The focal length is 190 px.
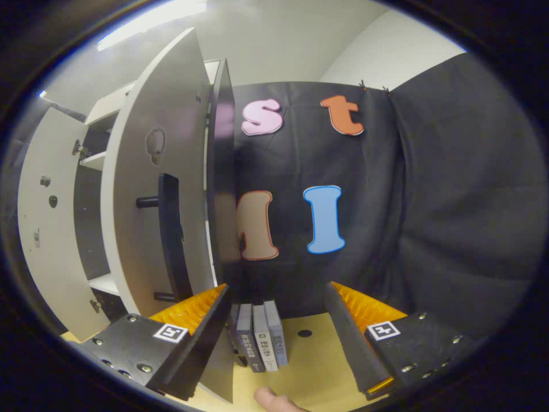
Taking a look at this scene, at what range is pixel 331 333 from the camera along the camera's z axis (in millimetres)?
558

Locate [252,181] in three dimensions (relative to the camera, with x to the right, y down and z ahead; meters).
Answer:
(-0.091, -0.114, 0.749)

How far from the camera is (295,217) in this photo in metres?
0.74

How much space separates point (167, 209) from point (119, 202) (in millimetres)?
52

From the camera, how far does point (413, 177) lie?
66.5 centimetres

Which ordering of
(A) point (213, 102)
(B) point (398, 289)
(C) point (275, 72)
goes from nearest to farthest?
1. (A) point (213, 102)
2. (B) point (398, 289)
3. (C) point (275, 72)

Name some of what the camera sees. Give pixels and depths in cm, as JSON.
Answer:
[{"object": "bar handle", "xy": [171, 234], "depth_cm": 12.7}]

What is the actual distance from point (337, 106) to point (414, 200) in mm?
636

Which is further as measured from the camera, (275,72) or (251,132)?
(275,72)

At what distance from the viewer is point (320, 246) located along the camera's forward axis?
0.73 metres

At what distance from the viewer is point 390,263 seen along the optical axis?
2.440 ft

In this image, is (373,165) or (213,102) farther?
(373,165)

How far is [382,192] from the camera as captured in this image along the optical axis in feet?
2.33

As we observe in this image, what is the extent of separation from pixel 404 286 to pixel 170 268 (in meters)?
0.99

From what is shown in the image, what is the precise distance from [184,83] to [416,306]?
3.836 feet

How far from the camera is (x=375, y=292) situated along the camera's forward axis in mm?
758

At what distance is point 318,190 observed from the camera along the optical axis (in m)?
0.74

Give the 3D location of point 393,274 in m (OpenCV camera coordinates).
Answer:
(0.608, 0.394, 0.736)
